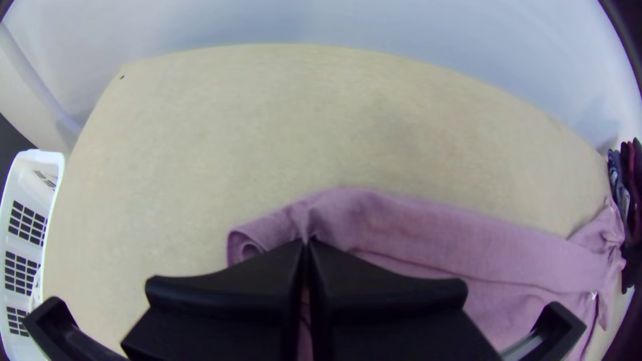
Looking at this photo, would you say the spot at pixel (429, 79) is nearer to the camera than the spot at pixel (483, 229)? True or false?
false
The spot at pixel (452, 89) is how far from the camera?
About 169 millimetres.
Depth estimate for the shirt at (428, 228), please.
The shirt at (428, 228) sits about 115 millimetres away.
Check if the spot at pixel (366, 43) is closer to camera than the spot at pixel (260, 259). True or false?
false
